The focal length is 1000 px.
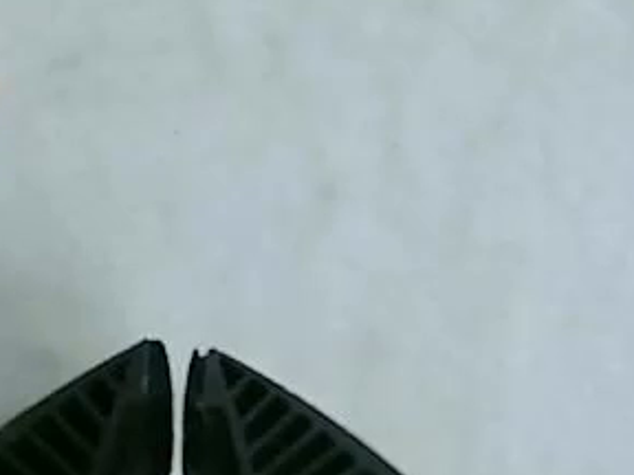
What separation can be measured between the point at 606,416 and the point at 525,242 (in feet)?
0.152

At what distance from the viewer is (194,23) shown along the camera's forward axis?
0.609 ft

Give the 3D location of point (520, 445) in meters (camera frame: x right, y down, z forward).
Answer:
(0.044, 0.046, 0.225)

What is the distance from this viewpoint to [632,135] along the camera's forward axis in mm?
234

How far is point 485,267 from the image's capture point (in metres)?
0.218

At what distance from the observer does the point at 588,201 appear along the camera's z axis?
0.754 feet

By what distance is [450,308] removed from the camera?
21.5 cm

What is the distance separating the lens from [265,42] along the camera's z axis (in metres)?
0.192

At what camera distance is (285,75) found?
0.638 feet

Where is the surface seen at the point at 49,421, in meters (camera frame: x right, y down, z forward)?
(-0.030, 0.021, 0.111)

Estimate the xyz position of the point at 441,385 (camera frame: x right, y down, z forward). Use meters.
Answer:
(0.026, 0.031, 0.214)

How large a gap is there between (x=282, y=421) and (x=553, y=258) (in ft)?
0.414

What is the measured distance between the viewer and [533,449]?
226 mm

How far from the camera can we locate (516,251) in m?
0.222
